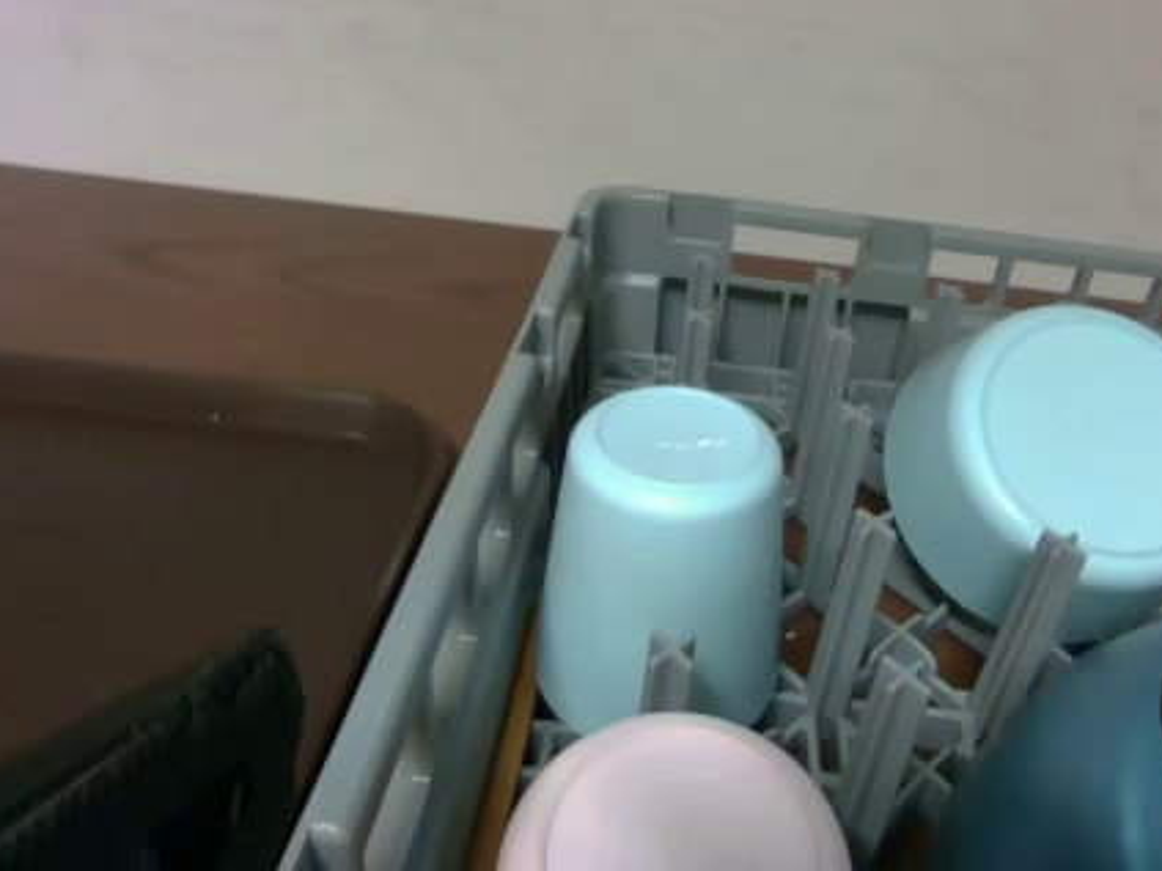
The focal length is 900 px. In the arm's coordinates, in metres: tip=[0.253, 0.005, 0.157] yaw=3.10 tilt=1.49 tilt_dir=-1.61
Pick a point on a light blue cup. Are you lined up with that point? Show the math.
Light blue cup: at (668, 512)
Going straight down, the gripper lands: below the image
Error right in the image ≈ -0.005 m
Error up in the image ≈ 0.107 m
Image right, in the arm's axes = (cos(yaw), sin(yaw)) = (cos(3.10), sin(3.10)) = (-0.999, 0.042)
Image up, in the arm's axes = (-sin(yaw), cos(yaw)) = (-0.042, -0.999)
Move = error right × image right + error up × image up = -0.005 × (-0.999, 0.042) + 0.107 × (-0.042, -0.999) = (0.001, -0.107) m
Goal = tip + move = (0.253, 0.005) + (0.001, -0.107) = (0.254, -0.102) m
Length of the move = √(0.001² + (-0.107)²) = 0.107 m
Lined up (within 0.02 m)? 0.107 ≥ 0.02, so no
